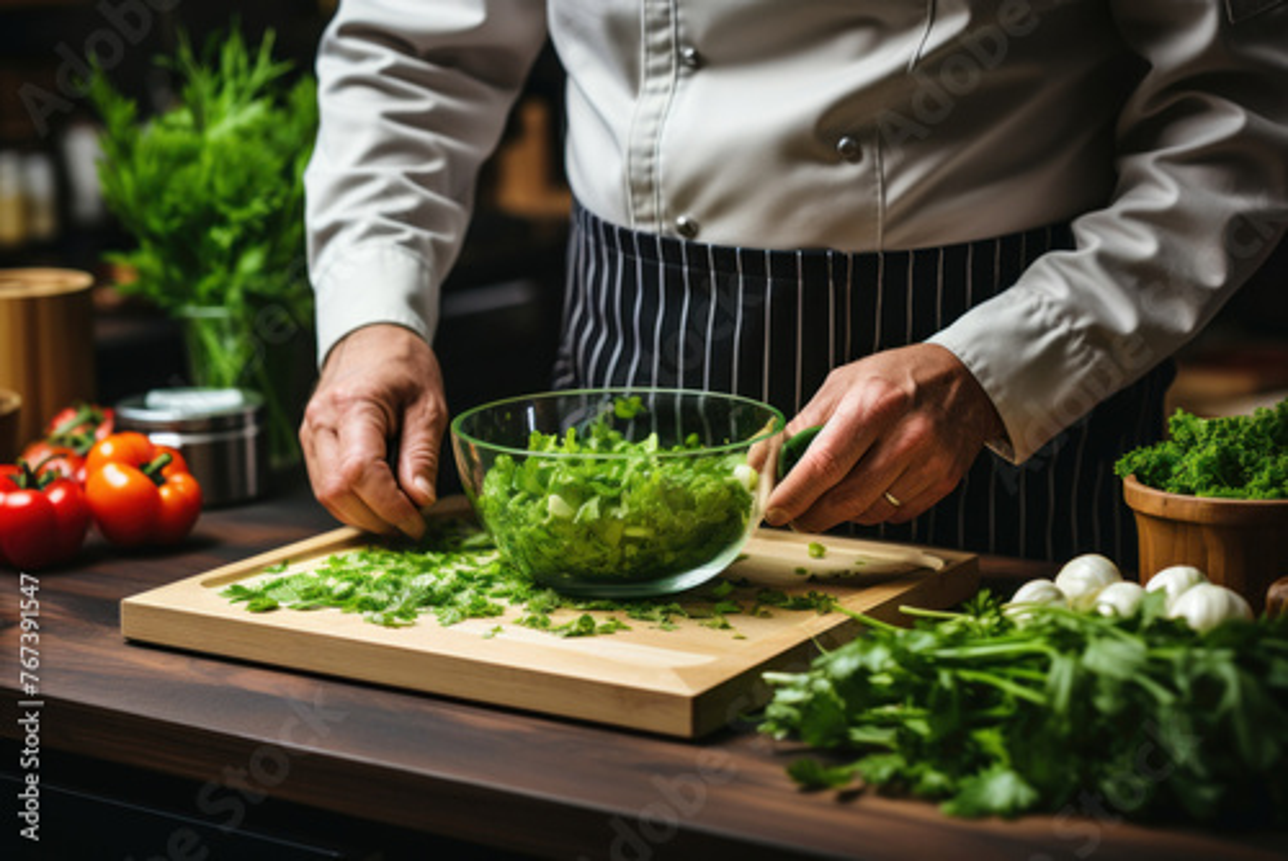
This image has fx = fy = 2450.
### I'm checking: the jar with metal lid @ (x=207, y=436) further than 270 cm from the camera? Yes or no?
No

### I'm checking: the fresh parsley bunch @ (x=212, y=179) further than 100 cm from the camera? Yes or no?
Yes

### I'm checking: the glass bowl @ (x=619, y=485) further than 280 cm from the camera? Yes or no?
No

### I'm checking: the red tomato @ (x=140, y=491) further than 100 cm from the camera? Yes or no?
Yes

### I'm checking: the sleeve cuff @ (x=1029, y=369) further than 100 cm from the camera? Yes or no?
Yes

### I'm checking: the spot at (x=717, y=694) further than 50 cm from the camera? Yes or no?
Yes

